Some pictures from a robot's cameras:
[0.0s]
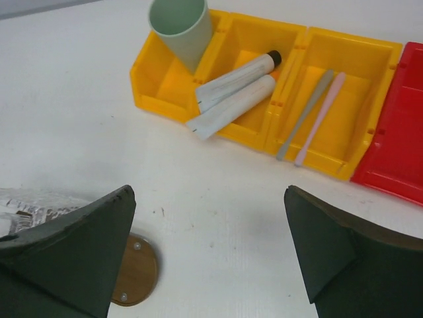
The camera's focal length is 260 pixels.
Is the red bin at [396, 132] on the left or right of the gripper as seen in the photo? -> My answer: right.
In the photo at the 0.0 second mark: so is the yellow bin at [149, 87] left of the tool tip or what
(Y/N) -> Y
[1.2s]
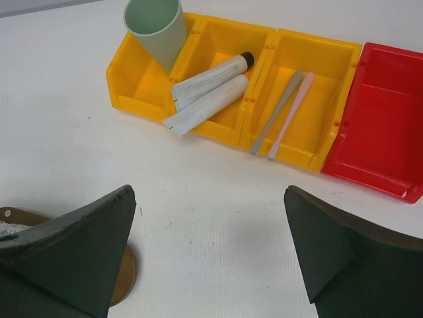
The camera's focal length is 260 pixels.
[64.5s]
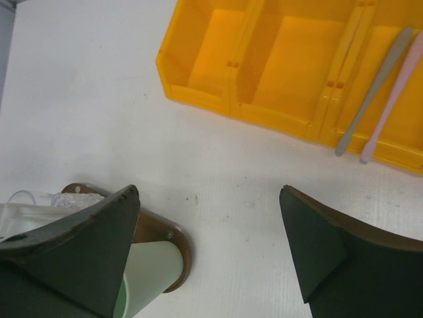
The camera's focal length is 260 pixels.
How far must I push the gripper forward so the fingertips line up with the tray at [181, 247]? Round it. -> Approximately 6 centimetres.
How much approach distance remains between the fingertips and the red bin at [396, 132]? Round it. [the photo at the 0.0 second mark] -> It's 18 centimetres.
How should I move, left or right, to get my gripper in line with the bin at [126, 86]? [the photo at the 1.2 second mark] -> Left.
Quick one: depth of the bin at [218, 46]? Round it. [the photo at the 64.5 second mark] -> Close to 41 centimetres.
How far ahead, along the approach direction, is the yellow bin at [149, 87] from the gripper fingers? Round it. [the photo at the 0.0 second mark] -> Approximately 31 centimetres.
